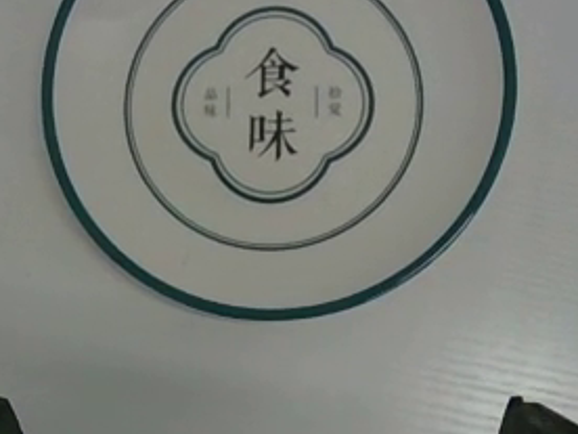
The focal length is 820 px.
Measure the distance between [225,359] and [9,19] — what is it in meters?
0.168

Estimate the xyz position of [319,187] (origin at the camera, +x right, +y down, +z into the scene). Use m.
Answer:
(0.012, -0.011, 0.325)

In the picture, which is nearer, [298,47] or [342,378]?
[342,378]

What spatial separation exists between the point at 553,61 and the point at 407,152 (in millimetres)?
68

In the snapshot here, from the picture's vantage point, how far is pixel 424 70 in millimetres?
333

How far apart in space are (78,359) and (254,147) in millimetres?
108

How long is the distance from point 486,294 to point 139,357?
136 mm

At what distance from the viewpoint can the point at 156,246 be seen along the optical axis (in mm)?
325

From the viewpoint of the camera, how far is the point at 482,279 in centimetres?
31.3

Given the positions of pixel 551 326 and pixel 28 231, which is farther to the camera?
pixel 28 231

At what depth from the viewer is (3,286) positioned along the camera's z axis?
32.6 centimetres

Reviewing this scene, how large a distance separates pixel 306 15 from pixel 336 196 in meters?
0.075

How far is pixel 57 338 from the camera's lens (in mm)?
320

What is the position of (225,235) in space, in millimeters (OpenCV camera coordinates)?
(-25, 8, 324)

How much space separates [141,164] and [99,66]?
45mm

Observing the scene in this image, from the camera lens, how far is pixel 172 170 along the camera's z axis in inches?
13.03

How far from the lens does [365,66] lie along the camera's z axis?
0.335 m

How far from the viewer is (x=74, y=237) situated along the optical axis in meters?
0.328

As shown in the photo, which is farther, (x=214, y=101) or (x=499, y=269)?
(x=214, y=101)

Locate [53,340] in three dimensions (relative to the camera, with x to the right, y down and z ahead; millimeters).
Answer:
(-93, 49, 319)

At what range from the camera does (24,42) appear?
0.349 metres
